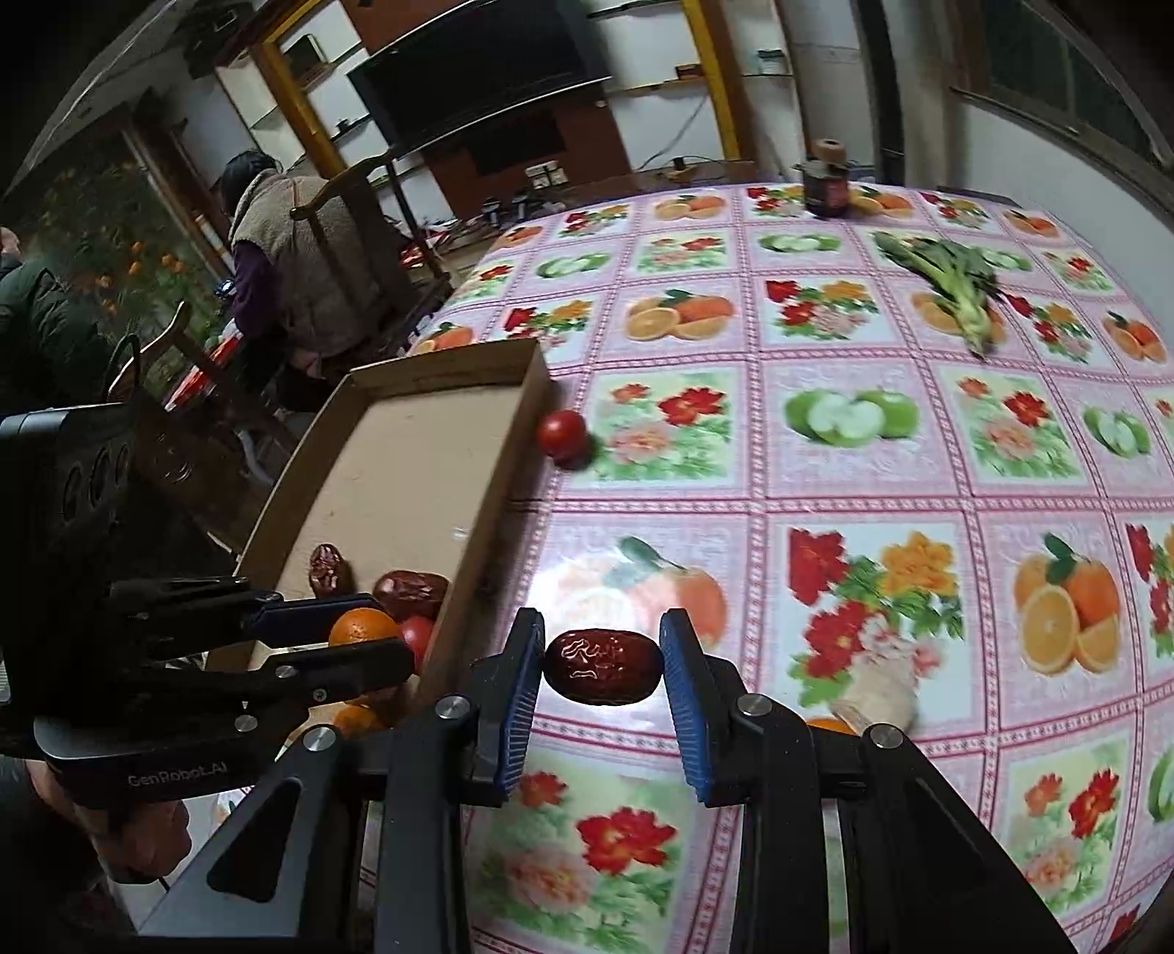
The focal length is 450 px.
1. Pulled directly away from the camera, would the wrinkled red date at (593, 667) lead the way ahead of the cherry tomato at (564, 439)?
No.
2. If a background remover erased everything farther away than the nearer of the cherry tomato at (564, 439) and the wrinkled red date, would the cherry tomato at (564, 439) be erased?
Yes.
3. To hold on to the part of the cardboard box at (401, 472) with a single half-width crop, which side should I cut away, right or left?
Right.
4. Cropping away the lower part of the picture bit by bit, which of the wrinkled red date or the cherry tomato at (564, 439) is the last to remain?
The cherry tomato.
